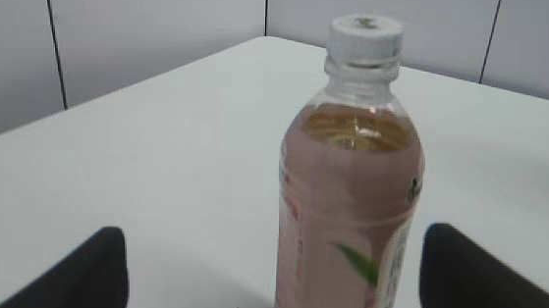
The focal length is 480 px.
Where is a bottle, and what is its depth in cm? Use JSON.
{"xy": [352, 151], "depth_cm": 19.1}
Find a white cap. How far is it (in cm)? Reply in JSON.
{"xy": [364, 41], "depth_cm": 18.3}
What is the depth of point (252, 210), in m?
0.409
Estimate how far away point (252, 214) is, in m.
0.405
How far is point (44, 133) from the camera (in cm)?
51.1
